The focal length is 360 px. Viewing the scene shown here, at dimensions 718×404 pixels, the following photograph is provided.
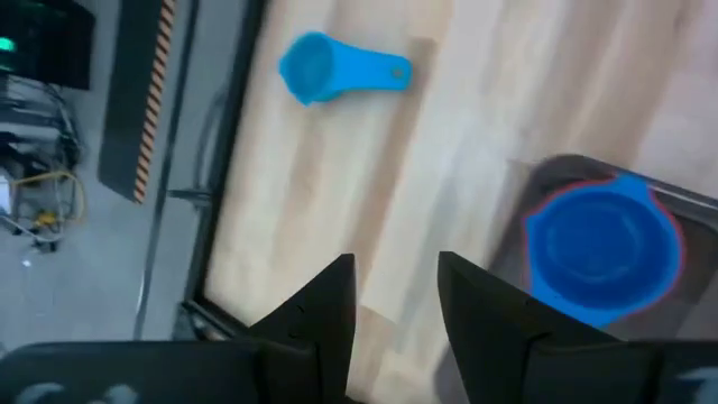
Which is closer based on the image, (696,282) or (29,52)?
(696,282)

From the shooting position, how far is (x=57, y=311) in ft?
8.136

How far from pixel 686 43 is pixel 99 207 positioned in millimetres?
2655

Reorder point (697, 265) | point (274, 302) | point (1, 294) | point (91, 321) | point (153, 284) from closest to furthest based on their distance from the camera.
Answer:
1. point (697, 265)
2. point (274, 302)
3. point (153, 284)
4. point (91, 321)
5. point (1, 294)

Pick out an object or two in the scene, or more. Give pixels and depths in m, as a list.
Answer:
- blue cup [603, 249]: 0.266 m
- basket [561, 173]: 0.225 m

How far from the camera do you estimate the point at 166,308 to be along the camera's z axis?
1.895 m

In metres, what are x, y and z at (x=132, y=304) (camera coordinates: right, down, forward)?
(-1.304, 0.561, 2.045)

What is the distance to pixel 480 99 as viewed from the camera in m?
0.317

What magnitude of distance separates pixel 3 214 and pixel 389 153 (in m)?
3.284

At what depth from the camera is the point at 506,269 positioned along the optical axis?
0.312 metres

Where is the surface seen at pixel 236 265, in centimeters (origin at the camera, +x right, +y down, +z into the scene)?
(-16.4, 7.7, 47.0)

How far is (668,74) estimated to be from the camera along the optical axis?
25.5 centimetres

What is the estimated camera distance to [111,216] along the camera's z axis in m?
2.123

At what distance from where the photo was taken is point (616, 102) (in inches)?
10.63

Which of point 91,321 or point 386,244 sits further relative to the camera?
point 91,321

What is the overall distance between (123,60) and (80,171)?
2.629ft

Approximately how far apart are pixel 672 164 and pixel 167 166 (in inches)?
79.19

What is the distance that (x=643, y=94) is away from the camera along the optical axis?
26.2 centimetres
